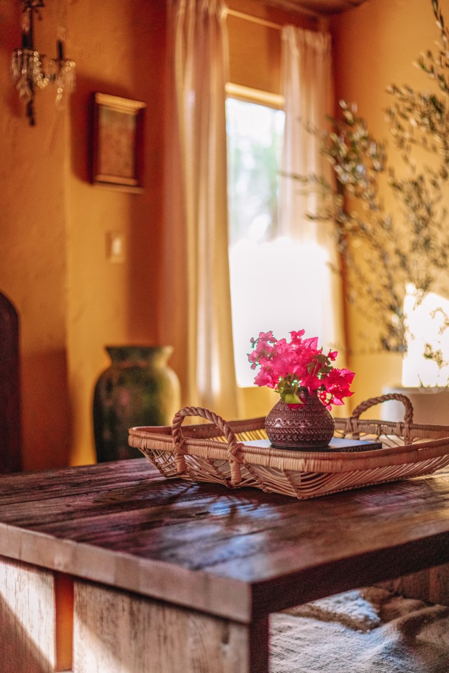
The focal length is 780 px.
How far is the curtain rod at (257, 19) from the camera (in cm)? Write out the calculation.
Endpoints: (227, 11), (282, 28)
Actual size: about 34.4 cm
Size in pixels = sqrt((282 - 227)^2 + (28 - 11)^2) = 58 px
Distance = focal length * actual size / size in pixels = 780 * 34.4 / 58 = 462.6 cm
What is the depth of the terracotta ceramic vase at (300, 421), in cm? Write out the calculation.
Endpoints: (264, 422), (334, 422)
Actual size: about 16.3 cm
Size in pixels = 334 - 264 = 70 px
Distance = focal length * actual size / size in pixels = 780 * 16.3 / 70 = 181.6 cm
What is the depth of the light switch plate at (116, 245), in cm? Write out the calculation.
Endpoints: (115, 232), (115, 263)
Actual size: about 16.2 cm
Size in pixels = 263 - 232 = 31 px
Distance = focal length * actual size / size in pixels = 780 * 16.2 / 31 = 407.6 cm
